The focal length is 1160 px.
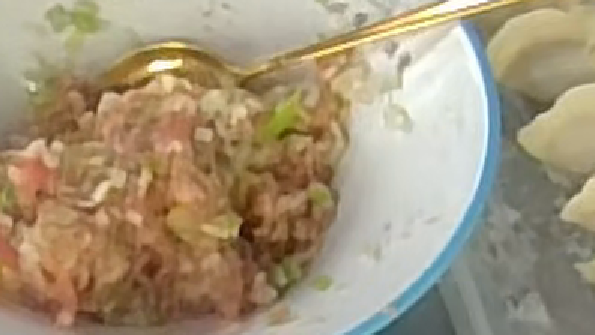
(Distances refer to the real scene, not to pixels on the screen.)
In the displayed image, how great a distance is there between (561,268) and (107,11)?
0.598 ft

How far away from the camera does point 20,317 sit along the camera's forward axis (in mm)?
321

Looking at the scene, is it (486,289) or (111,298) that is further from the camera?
(486,289)

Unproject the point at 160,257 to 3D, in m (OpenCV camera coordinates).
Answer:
(-0.042, 0.027, 0.349)

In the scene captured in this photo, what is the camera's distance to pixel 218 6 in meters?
0.415

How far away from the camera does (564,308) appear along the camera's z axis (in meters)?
0.383

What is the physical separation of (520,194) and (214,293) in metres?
0.127

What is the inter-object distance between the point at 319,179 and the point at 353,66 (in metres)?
0.043

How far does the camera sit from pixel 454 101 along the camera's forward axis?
36.3 centimetres

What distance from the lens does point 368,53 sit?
0.392m

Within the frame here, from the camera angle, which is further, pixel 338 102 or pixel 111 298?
pixel 338 102

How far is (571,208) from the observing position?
387mm

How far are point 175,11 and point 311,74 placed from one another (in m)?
0.058

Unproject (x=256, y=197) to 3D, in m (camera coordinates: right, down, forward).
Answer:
(-0.013, 0.010, 0.366)

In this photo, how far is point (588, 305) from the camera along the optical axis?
0.383 meters

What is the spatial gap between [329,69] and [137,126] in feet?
0.249

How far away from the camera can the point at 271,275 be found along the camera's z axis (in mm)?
346

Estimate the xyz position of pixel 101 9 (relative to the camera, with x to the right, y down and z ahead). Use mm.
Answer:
(-70, -56, 413)

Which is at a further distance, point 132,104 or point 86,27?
point 86,27

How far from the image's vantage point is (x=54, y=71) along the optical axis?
1.326 ft
